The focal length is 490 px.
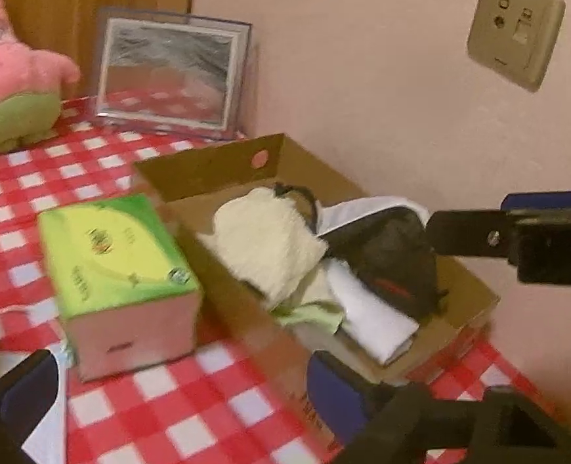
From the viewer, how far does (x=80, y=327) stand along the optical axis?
0.307 meters

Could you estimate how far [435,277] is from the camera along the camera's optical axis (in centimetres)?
46.5

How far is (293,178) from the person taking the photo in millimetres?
634

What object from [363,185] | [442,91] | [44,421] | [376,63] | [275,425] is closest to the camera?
[44,421]

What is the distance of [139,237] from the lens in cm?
37.1

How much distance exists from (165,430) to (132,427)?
2.4 centimetres

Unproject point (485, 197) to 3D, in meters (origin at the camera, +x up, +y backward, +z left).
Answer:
(0.035, -0.473, -0.207)

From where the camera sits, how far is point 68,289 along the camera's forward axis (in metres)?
0.312

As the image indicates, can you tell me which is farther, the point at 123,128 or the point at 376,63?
the point at 123,128

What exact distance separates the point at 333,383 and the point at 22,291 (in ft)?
1.225

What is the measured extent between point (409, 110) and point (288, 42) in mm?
218

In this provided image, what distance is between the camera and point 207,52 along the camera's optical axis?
2.158ft

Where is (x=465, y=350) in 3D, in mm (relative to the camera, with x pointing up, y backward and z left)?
(-117, -466, -187)

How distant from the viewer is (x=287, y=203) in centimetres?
45.4

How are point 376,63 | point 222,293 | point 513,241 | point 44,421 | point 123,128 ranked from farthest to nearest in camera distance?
point 123,128 → point 376,63 → point 222,293 → point 44,421 → point 513,241

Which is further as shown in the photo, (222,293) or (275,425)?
(222,293)

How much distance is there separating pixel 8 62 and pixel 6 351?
38.5cm

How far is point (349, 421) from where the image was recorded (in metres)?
0.118

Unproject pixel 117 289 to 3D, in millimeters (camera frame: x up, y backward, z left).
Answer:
(-40, -321, 115)

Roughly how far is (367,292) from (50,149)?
0.457 m

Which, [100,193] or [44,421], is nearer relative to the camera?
[44,421]

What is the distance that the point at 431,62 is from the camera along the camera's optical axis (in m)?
0.483

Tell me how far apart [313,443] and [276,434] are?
3.0 cm
